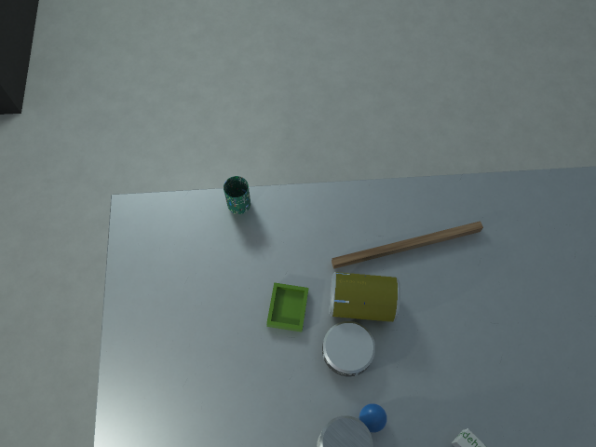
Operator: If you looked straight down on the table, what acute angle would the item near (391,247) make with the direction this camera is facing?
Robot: 74°
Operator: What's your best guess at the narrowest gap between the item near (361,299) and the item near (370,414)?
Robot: 13.1 cm
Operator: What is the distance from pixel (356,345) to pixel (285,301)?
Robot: 14.4 cm
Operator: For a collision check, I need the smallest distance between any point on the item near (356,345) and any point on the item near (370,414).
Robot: 4.9 cm
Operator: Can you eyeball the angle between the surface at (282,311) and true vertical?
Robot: 90°
